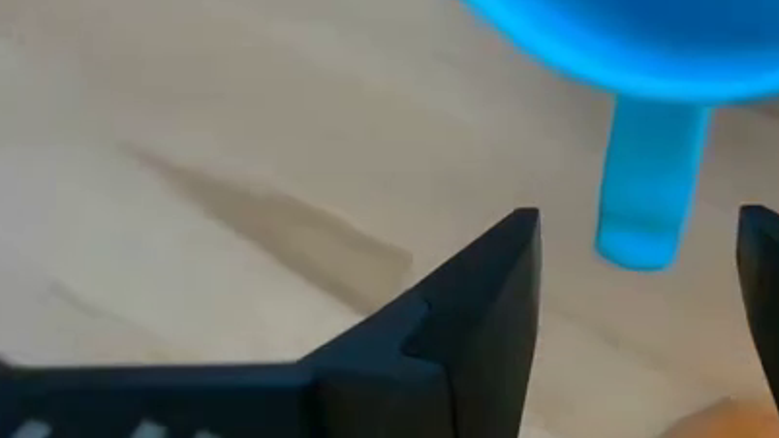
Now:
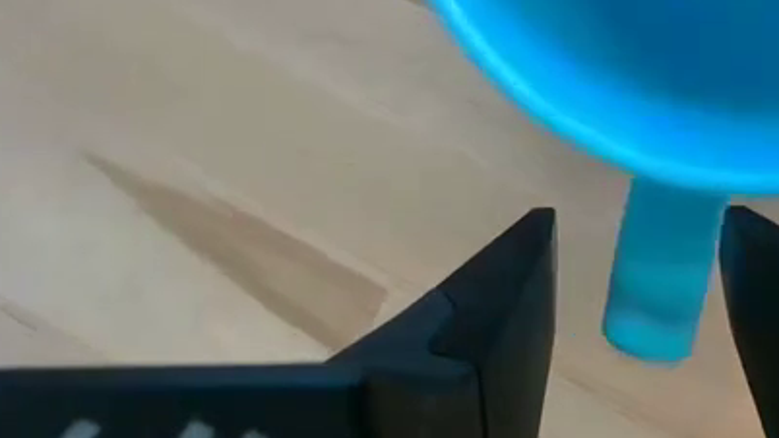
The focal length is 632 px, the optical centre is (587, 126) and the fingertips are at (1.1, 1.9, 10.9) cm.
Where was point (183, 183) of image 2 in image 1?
[215, 165]
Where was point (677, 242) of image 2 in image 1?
[660, 157]
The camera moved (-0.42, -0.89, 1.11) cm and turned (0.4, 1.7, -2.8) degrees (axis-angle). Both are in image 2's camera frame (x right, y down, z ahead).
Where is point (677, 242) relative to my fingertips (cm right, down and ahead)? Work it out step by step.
Same point in image 1: (660, 157)
Lens distortion: small
Without the rotation = (660, 157) rotated by (-0.4, -1.7, 2.8) degrees = (639, 164)
Shift in y = 164 - 242 = -78 px
Pixels from centre = 164 - 126 = 38 px
Depth = (focal length * move down - pixels from centre * move ahead) / shift = (632 * (-0.89) - 38 * 1.11) / (-78) = (-562.48 - 42.18) / (-78) = -604.66 / (-78) = 7.8 cm
Right of the camera = (x - centre x) * depth / focal length = (677 - 587) * 7.8 / 632 = 1.1 cm
Down from the camera = (y - centre y) * depth / focal length = (242 - 126) * 7.8 / 632 = 1.4 cm
Offset = (right, down, depth) - fingertips = (1.1, 1.4, 7.8) - (1.1, 1.9, 10.9) = (0.0, -0.5, -3.1) cm
Would the fingertips close on that exact spot? maybe
